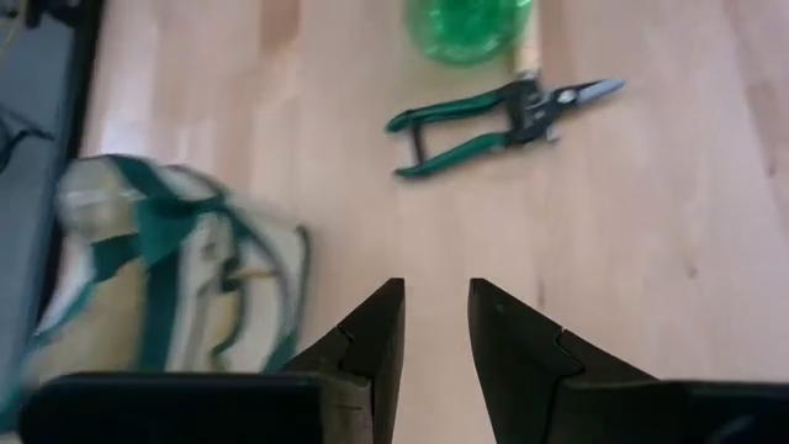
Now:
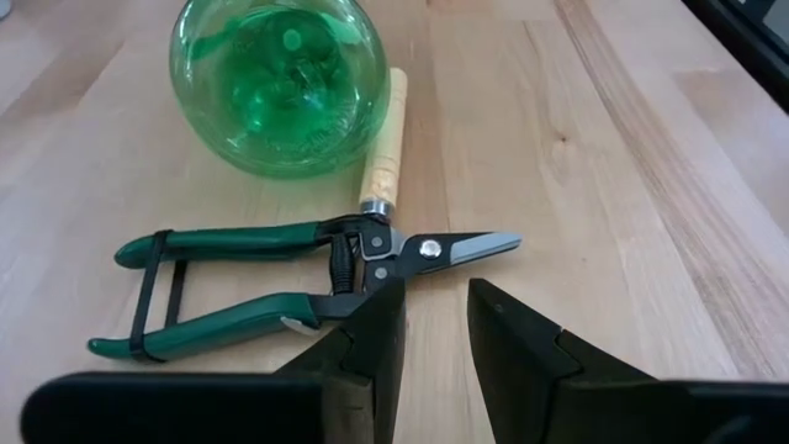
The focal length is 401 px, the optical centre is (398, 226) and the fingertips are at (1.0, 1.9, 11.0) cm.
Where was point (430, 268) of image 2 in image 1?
[567, 108]
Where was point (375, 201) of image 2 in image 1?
[527, 70]
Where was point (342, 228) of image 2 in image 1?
[509, 92]
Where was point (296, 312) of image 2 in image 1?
[494, 143]
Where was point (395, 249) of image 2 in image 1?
[545, 99]
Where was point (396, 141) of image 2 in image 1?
[535, 25]
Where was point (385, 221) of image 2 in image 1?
[535, 82]
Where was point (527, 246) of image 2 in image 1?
[629, 84]
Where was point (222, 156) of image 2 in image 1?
[428, 56]
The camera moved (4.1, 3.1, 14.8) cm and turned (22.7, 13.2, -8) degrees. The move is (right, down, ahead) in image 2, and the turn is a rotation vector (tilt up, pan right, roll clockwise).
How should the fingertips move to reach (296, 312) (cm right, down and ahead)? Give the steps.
Same point in image 1: (494, 143)
Lens distortion: small
Without the rotation = (494, 143) rotated by (-22.7, -13.2, 8) degrees = (398, 312)
Disparity in x = 398 - 296 = 102 px
Pixels from centre = 398 - 398 = 0 px
Depth = (focal length * move right - pixels from centre * move ahead) / disparity = (401 * 4.1 - 0 * 14.8) / 102 = (1644.1 - 0) / 102 = 1644.1 / 102 = 16.1 cm
Right of the camera = (x - centre x) * depth / focal length = (296 - 398) * 16.1 / 401 = -4.1 cm
Down from the camera = (y - centre y) * depth / focal length = (312 - 226) * 16.1 / 401 = 3.5 cm
From the fingertips = (right, down, depth) - fingertips = (-4.1, 3.5, 16.1) - (1.0, 1.9, 11.0) = (-5.1, 1.6, 5.1) cm
Would closing now pinch that exact spot? no
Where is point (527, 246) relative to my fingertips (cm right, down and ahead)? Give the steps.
Same point in image 1: (629, 84)
Lens distortion: small, but the shift is too small to rely on once the turn is undone
Depth ~ 17.6 cm
Right of the camera = (x - centre x) * depth / focal length = (527 - 398) * 17.6 / 401 = 5.7 cm
Down from the camera = (y - centre y) * depth / focal length = (246 - 226) * 17.6 / 401 = 0.9 cm
From the fingertips = (right, down, depth) - fingertips = (5.7, 0.9, 17.6) - (1.0, 1.9, 11.0) = (4.7, -1.0, 6.6) cm
Would closing now pinch that exact spot? no
